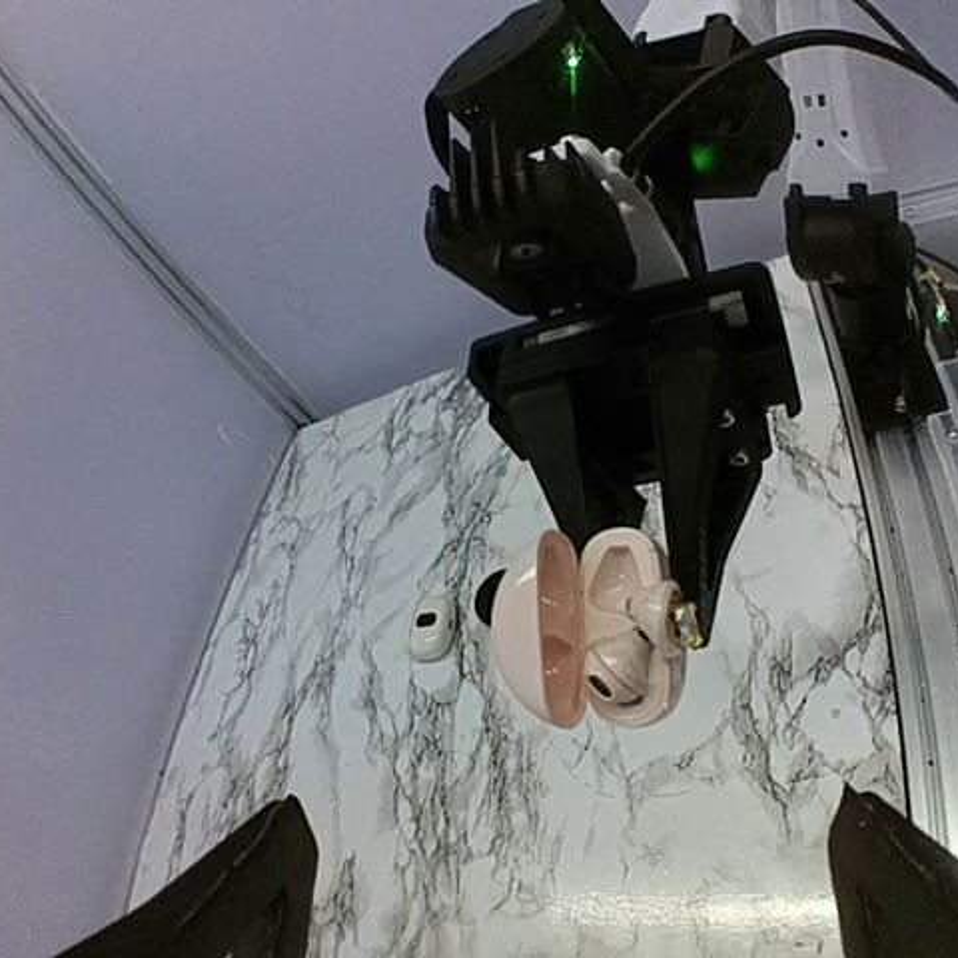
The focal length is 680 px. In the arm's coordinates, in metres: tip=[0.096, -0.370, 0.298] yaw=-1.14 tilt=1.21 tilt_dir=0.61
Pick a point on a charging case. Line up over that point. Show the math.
Charging case: pixel (563, 603)
Spot straight below the gripper: (816, 931)
Offset right in the image ~ -0.015 m
Offset up in the image ~ 0.065 m
Image right, in the arm's axes = (cos(yaw), sin(yaw)) = (cos(-1.14), sin(-1.14)) = (0.418, -0.909)
Image up, in the arm's axes = (-sin(yaw), cos(yaw)) = (0.909, 0.418)
Move = offset right * image right + offset up * image up = -0.015 * (0.418, -0.909) + 0.065 * (0.909, 0.418) = (0.053, 0.041) m
New position = tip + move = (0.096, -0.370) + (0.053, 0.041) = (0.149, -0.329) m
Length of the move = sqrt(0.053**2 + 0.041**2) = 0.067 m
Lined up before the move (within 0.02 m)? 0.067 >= 0.02, so no
